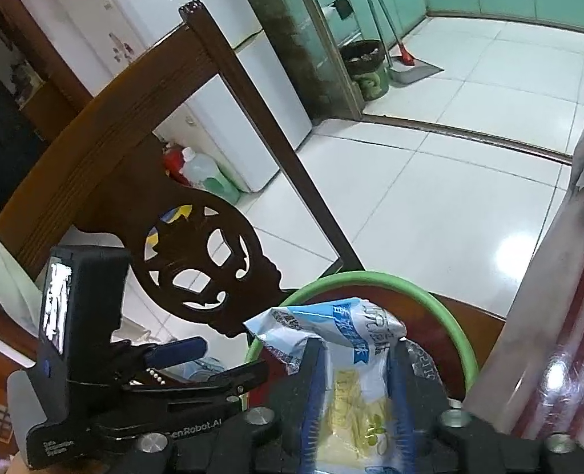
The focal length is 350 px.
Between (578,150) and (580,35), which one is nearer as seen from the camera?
(578,150)

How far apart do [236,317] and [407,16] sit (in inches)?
93.27

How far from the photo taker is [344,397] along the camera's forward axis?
110mm

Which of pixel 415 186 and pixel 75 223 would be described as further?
pixel 415 186

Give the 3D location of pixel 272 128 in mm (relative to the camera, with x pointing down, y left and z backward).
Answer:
(-137, 27, -433)

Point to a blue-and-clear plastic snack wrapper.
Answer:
(357, 381)

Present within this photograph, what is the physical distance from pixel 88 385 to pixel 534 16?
8.845ft

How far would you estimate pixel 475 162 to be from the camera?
1188 millimetres

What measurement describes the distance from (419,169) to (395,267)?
44.1cm

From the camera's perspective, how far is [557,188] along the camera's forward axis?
0.961 metres

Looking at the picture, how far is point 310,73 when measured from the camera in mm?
1606

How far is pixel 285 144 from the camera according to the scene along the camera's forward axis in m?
0.449

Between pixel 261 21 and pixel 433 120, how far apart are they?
0.946 m

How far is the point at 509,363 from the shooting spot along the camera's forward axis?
7.29 inches

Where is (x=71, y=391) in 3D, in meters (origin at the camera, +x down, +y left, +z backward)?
(0.066, 0.103, -0.125)

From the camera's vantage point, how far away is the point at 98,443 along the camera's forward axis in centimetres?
12.8

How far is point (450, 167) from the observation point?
4.022ft

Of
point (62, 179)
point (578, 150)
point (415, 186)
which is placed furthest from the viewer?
point (415, 186)
